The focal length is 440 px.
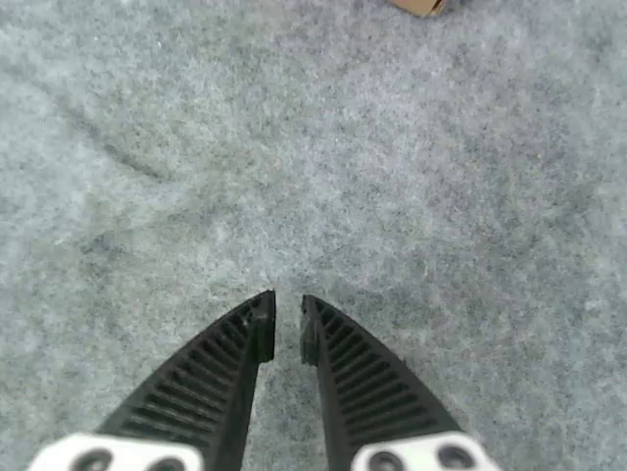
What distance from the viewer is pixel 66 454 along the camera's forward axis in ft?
0.232

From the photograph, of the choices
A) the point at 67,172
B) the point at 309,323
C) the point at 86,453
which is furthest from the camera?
the point at 67,172

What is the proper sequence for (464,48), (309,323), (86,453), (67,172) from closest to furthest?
(86,453)
(309,323)
(67,172)
(464,48)

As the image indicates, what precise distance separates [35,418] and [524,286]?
0.158 m

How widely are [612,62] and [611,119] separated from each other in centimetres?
2.2

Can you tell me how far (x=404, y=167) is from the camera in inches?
5.91

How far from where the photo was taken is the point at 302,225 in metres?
0.144

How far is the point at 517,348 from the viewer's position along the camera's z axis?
0.147 metres

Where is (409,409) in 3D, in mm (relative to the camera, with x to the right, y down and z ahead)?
(17, 34, 87)

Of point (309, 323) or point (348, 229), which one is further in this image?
point (348, 229)

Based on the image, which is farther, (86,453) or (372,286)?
(372,286)

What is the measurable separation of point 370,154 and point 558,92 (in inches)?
2.89

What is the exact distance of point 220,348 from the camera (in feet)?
0.337

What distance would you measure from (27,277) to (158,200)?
0.044m

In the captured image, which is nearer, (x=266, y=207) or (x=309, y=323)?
(x=309, y=323)

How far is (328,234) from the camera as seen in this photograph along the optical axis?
0.144m

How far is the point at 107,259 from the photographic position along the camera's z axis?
0.136 metres

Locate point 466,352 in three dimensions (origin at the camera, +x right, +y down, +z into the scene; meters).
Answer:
(0.047, 0.038, 0.145)

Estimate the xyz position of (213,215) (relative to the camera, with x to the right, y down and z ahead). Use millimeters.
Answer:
(-35, -7, 142)

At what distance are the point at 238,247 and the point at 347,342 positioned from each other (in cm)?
5.2

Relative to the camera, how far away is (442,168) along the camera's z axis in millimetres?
152

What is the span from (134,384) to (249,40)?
11.6cm

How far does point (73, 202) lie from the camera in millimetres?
136
